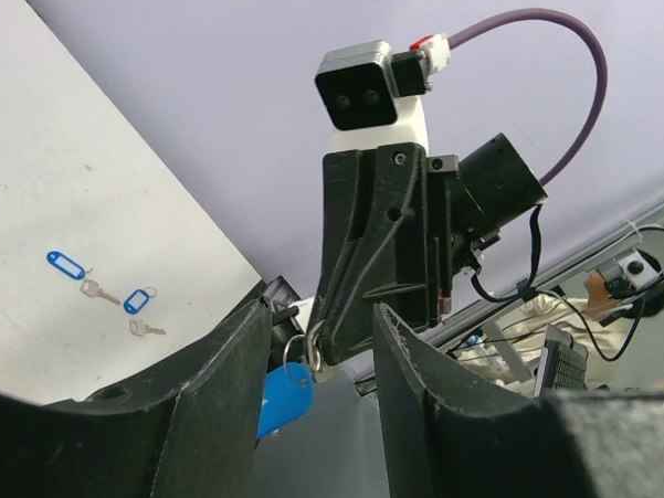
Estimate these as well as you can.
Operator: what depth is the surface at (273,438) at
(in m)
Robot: 0.647 m
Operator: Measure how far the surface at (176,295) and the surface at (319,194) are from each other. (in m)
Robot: 0.338 m
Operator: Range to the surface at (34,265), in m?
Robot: 0.505 m
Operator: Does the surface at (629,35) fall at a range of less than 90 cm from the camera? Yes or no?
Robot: yes
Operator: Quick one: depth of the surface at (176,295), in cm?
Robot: 66.1 cm
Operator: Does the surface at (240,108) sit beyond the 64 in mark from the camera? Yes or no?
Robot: no
